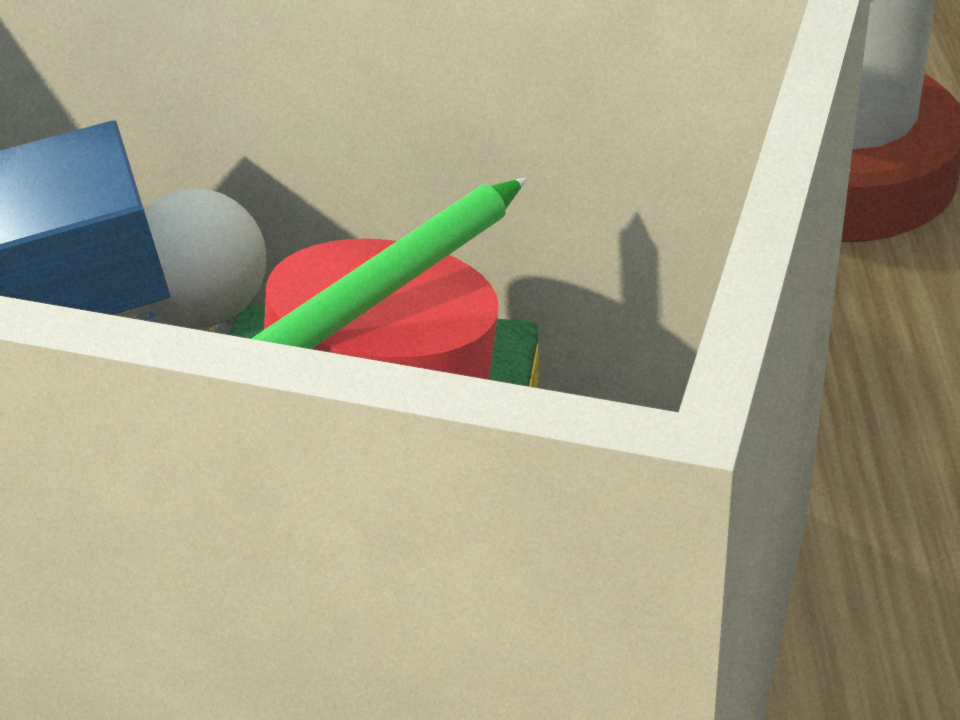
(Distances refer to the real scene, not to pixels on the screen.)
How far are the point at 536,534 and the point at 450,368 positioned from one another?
0.117m

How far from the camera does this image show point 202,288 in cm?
46.6

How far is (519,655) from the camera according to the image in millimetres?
308

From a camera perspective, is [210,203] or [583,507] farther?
[210,203]

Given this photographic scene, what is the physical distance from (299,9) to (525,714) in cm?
22.9

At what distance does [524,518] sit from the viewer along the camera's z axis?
28.1 centimetres

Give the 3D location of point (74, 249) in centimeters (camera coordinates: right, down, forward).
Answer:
(-10.9, -3.0, 42.1)

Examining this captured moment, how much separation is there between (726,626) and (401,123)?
0.225 m

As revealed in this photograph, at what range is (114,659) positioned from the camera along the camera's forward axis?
1.167 ft

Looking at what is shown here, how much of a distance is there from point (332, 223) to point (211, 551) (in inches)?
8.16

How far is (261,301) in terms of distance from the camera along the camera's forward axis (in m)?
0.540

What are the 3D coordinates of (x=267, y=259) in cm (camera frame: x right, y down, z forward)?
(-7.1, -3.4, 52.6)

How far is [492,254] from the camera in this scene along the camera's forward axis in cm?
49.4

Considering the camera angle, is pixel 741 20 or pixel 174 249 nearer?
pixel 741 20

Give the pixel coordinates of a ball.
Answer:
(205,256)

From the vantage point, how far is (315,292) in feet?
1.337

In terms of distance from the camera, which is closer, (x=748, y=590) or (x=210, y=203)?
(x=748, y=590)

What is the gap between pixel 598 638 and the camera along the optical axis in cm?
29.7
